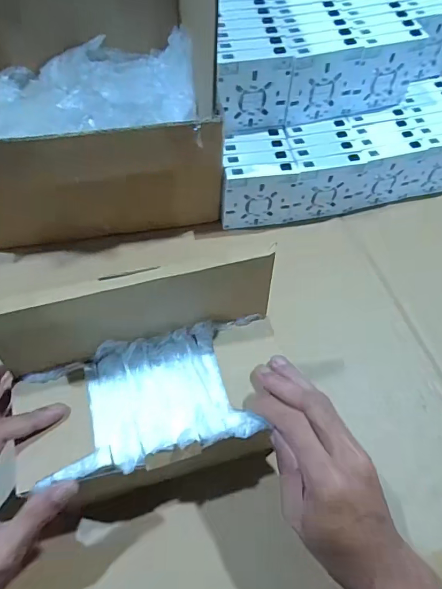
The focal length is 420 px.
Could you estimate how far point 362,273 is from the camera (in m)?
0.53

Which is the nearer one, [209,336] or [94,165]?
[209,336]

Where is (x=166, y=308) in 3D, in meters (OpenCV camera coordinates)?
(-0.050, 0.013, 0.378)

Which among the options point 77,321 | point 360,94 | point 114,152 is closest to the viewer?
point 77,321

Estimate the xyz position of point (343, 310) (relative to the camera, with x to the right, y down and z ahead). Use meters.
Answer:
(0.157, 0.020, 0.533)

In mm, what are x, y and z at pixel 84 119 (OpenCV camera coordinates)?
(-153, -196, 464)

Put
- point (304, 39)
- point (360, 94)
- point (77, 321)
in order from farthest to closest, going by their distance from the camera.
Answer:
1. point (360, 94)
2. point (304, 39)
3. point (77, 321)

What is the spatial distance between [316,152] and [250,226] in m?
0.12

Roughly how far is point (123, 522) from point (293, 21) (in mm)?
566

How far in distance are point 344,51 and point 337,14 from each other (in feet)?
0.25

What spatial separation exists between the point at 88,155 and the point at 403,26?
15.77 inches

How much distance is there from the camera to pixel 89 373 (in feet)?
1.10

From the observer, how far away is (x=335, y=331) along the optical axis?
532mm

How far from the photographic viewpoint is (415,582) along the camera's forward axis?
0.890 ft

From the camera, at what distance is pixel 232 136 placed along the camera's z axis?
1.677 ft

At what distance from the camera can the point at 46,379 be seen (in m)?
0.33

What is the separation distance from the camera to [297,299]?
0.57 metres

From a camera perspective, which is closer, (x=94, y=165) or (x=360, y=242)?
(x=94, y=165)

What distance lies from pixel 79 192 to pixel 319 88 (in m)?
0.31

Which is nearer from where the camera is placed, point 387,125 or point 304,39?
point 304,39

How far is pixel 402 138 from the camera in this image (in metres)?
0.52

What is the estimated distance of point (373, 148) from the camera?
0.51m

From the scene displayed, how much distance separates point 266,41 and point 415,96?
247 millimetres
